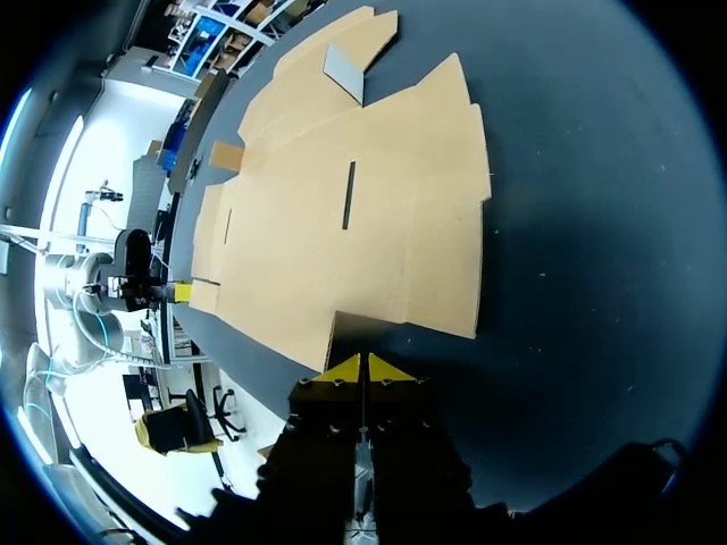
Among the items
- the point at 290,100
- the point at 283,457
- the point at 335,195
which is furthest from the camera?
the point at 290,100

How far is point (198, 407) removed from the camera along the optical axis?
151.9 cm

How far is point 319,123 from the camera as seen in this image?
0.160 metres

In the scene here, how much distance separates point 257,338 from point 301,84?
26.2cm

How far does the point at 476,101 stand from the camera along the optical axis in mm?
89

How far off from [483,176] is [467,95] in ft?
0.168

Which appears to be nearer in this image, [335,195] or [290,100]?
[335,195]

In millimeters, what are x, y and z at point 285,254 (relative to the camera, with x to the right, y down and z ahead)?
(-57, -13, 163)

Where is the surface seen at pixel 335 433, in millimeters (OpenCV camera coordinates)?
(-9, 49, 61)

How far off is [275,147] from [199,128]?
1.960 meters

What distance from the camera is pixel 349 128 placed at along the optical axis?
0.139 m

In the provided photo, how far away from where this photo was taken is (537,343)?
0.070 m

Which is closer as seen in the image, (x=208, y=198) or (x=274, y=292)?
(x=274, y=292)

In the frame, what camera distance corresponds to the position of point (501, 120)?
0.082m

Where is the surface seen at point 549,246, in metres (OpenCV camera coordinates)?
(0.069, -0.010, 0.071)

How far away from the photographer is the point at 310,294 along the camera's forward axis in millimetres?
143

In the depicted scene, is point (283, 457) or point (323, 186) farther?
point (323, 186)

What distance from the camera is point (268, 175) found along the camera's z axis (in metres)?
0.196

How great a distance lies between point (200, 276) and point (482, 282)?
33.7cm

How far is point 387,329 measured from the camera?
0.109 metres

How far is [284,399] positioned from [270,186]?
0.176m

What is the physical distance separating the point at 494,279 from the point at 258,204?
0.201 m

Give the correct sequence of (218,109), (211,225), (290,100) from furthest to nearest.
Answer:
(218,109), (211,225), (290,100)
